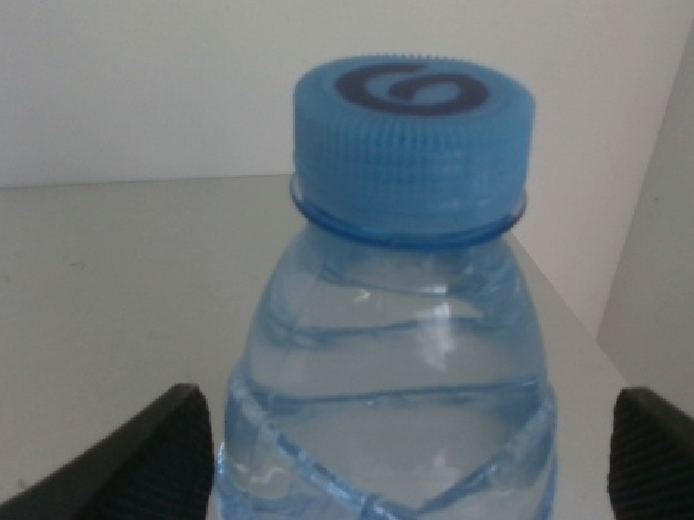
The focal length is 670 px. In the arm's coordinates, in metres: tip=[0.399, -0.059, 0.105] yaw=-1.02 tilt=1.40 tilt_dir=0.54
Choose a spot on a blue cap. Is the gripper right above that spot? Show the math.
Blue cap: pixel (410, 137)
Where the gripper would land: below the image
Error right in the image ≈ 0.012 m
Error up in the image ≈ 0.293 m
Image right, in the arm's axes = (cos(yaw), sin(yaw)) = (cos(-1.02), sin(-1.02)) = (0.523, -0.852)
Image up, in the arm's axes = (-sin(yaw), cos(yaw)) = (0.852, 0.523)
Move = error right × image right + error up × image up = 0.012 × (0.523, -0.852) + 0.293 × (0.852, 0.523) = (0.256, 0.143) m
New position = tip + move = (0.399, -0.059) + (0.256, 0.143) = (0.655, 0.084) m
Length of the move = √(0.256² + 0.143²) = 0.293 m
Lined up (within 0.02 m)? 0.293 ≥ 0.02, so no
